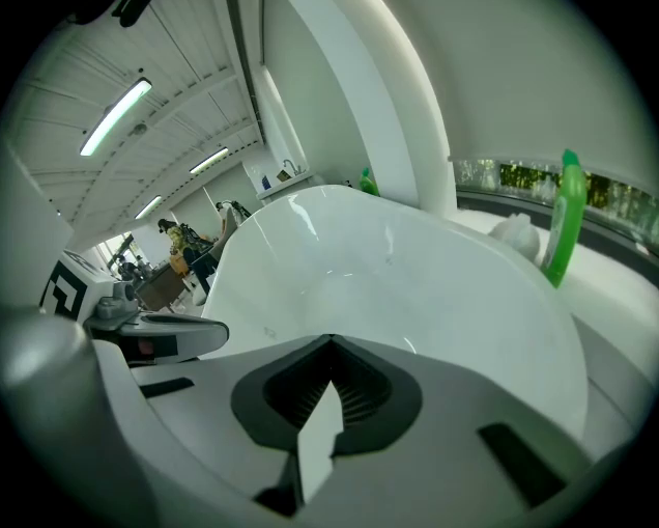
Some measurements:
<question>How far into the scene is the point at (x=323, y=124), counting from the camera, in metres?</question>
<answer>0.897 m.</answer>
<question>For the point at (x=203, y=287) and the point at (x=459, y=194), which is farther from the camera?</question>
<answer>The point at (x=203, y=287).</answer>
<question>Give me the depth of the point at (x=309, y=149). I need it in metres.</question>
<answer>1.407 m.</answer>
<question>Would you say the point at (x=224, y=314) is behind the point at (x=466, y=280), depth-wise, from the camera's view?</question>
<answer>Yes.</answer>
